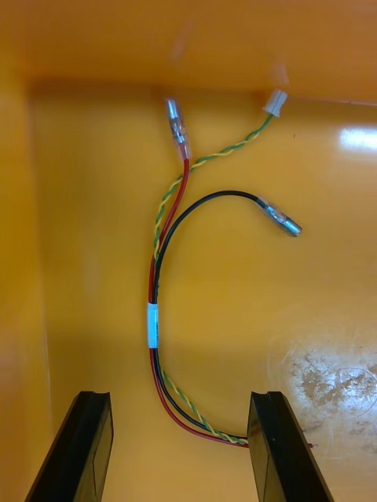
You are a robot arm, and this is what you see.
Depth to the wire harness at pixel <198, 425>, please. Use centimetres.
15.9
